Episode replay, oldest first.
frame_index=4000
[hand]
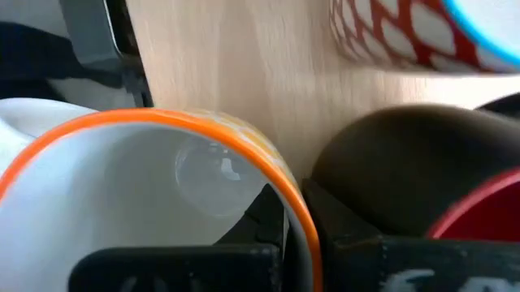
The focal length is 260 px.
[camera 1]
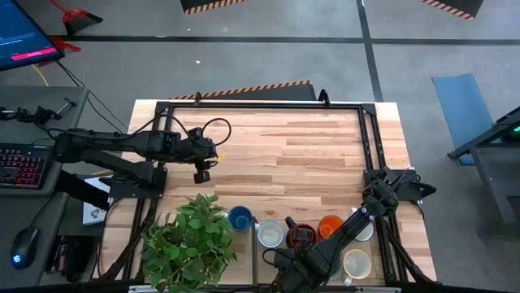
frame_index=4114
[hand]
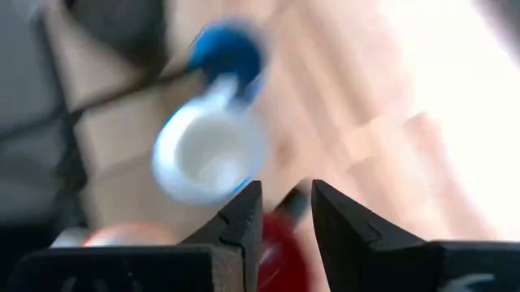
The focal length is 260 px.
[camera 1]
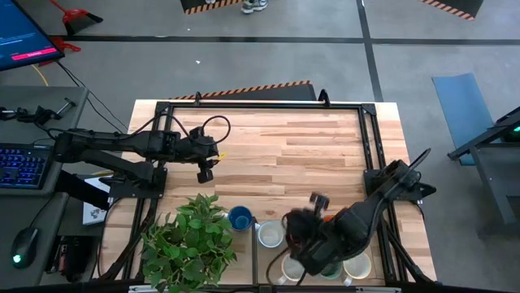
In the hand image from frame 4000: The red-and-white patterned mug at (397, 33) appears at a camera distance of 8 cm.
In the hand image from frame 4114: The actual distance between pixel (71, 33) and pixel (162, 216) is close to 31 cm.
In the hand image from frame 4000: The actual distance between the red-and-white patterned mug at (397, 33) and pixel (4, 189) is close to 13 cm.
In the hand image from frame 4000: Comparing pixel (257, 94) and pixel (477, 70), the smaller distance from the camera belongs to pixel (477, 70).
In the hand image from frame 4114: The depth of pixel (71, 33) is 39 cm.
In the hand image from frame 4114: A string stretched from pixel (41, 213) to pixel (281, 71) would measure 37 cm.
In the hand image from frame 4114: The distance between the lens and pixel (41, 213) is 33 cm.
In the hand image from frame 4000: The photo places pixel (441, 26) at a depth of 6 cm.
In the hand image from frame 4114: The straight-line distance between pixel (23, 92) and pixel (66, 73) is 6 cm.
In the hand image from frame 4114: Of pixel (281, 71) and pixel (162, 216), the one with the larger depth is pixel (281, 71).
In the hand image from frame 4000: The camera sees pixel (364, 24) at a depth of 10 cm.
